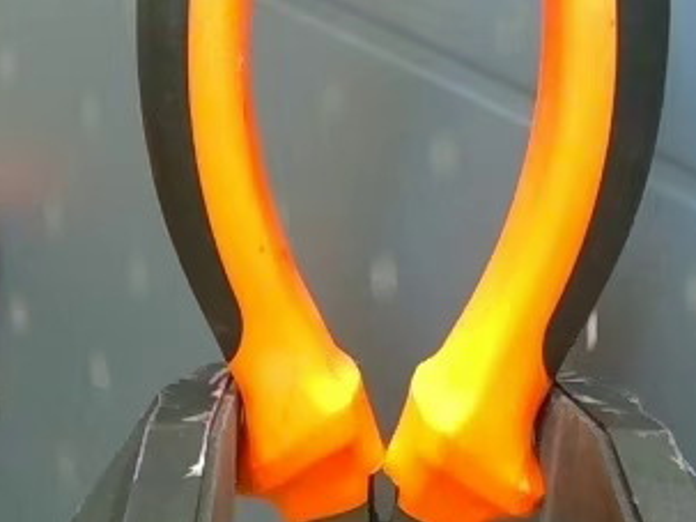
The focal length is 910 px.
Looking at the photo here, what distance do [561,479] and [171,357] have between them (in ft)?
0.330

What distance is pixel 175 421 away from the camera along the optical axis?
0.325 ft

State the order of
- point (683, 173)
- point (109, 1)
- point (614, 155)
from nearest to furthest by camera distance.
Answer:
point (614, 155)
point (683, 173)
point (109, 1)

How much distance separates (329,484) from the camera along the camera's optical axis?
0.115 metres

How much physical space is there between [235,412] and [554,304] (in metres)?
0.039

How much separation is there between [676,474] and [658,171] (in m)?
0.069

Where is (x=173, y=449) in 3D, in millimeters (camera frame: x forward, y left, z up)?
(94, 18, -20)

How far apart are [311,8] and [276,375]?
8.6cm

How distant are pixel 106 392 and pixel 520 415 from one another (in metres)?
0.110

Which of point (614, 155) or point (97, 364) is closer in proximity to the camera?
point (614, 155)

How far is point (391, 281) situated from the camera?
6.60 inches

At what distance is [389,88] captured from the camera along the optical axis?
0.545 ft

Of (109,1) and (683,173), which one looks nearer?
(683,173)

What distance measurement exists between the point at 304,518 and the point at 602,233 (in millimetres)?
52

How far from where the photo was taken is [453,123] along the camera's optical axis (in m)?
0.162

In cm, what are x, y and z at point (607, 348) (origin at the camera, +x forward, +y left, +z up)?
(15.4, -4.3, -1.5)

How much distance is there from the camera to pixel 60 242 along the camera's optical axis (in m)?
0.196

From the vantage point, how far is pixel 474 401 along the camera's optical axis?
0.359 feet

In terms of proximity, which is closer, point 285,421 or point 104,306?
point 285,421

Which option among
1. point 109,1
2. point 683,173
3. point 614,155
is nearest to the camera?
point 614,155

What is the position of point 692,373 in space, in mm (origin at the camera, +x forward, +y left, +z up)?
(148, -55, -18)

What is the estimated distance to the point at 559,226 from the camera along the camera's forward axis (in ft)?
0.337

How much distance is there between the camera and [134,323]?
0.190m
